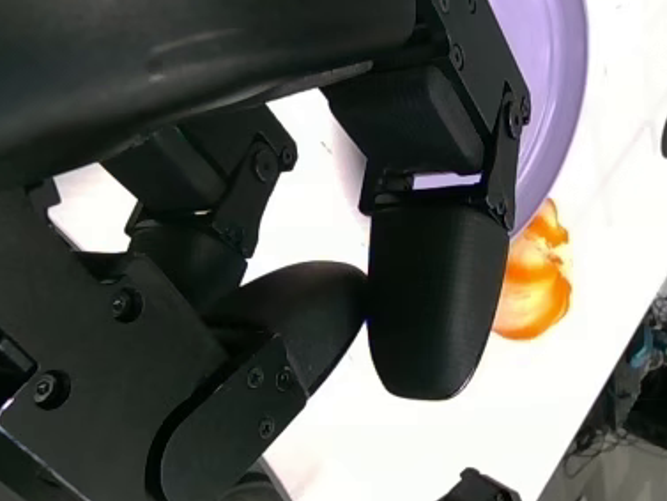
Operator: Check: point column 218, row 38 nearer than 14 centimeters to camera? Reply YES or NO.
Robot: YES
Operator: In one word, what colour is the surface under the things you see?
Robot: White
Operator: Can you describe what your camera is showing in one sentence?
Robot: Black robotic fingers fill much of the view above a white surface, with part of a round purple dish and a shiny orange object beside it.
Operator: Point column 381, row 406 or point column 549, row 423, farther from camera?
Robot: Probably point column 549, row 423.
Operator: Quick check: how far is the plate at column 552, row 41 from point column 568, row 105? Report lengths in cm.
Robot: That's roughly 4.7 centimeters.
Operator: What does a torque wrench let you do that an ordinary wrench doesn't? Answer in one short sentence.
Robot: It lets you tighten a bolt to a specific torque.
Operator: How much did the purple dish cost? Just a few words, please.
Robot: I can't tell from a photo.
